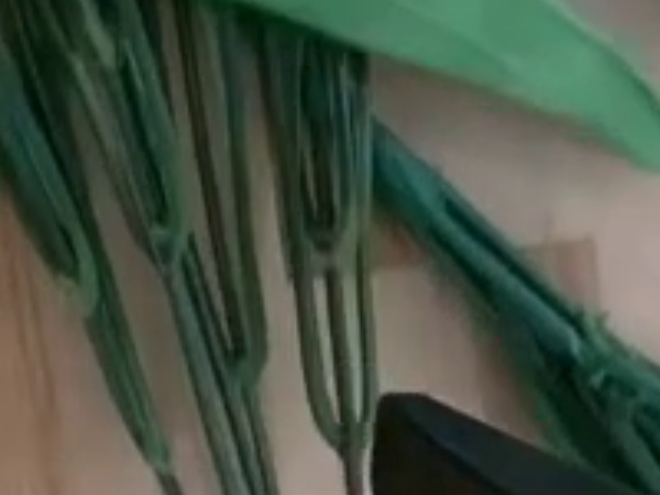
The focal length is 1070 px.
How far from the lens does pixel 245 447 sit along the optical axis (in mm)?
147

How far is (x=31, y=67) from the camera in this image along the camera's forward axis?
0.433 ft

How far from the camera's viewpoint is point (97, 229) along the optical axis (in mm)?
139

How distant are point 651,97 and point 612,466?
1.94 inches

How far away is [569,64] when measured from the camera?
144mm

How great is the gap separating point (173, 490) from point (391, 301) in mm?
39

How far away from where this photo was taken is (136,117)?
0.134 metres

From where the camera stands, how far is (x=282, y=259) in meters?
0.146

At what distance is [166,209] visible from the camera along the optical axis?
0.452 feet

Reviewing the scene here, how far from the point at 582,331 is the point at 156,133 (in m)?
0.063

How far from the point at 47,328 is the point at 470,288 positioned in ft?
0.187

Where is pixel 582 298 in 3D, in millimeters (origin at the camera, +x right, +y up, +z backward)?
(34, -7, -166)

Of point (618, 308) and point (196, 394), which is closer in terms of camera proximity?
point (196, 394)

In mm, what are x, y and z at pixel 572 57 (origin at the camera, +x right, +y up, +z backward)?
(28, 23, -143)

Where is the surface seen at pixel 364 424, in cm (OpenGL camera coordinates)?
(0.4, -2.4, -15.1)

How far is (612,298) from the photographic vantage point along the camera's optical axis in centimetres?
16.8

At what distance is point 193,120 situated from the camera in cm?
13.8

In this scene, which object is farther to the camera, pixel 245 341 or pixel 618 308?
pixel 618 308

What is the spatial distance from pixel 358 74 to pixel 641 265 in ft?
0.177

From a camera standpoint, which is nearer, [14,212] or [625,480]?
[14,212]
